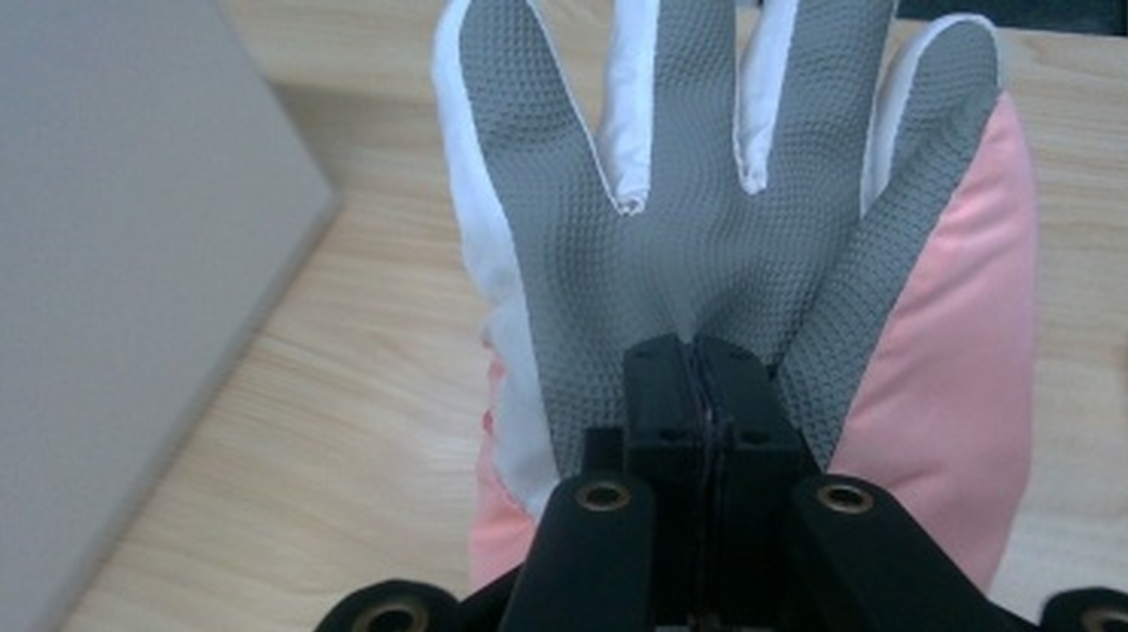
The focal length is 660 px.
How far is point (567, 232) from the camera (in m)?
0.121
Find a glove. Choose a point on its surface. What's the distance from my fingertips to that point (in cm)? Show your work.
Where the fingertips would meet: at (671, 402), depth ≈ 11.2 cm
Glove: at (788, 214), depth ≈ 13.5 cm
Ahead = object depth − fingertip depth = 13.5 − 11.2 = 2.3 cm
Right of the fingertips ≈ 2.6 cm
Down from the fingertips ≈ -3.7 cm
Straight-line distance = √(ahead² + right² + down²) = √(2.3² + 2.6² + (-3.7)²) = 5.1 cm
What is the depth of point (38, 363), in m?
0.196
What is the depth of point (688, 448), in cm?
7.9
